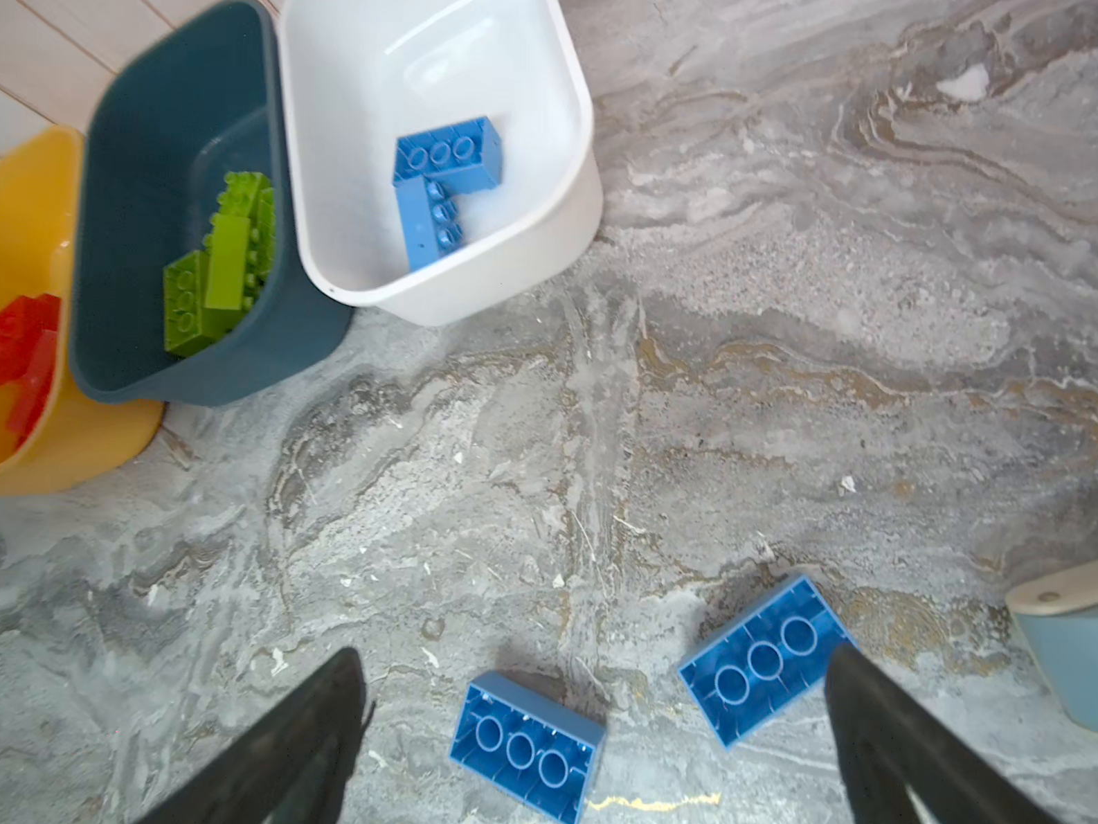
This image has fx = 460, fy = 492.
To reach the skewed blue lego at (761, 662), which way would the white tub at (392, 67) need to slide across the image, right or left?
Right.

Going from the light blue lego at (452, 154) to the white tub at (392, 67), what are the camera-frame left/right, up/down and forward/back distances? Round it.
Left: 6 centimetres; up: 9 centimetres; forward: 6 centimetres.

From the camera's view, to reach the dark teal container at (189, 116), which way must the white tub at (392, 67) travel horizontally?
Left.

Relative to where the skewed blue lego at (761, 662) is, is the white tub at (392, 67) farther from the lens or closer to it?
Farther.

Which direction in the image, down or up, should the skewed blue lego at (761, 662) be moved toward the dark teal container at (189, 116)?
Up.

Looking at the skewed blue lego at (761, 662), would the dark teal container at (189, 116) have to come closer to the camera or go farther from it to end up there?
Closer.

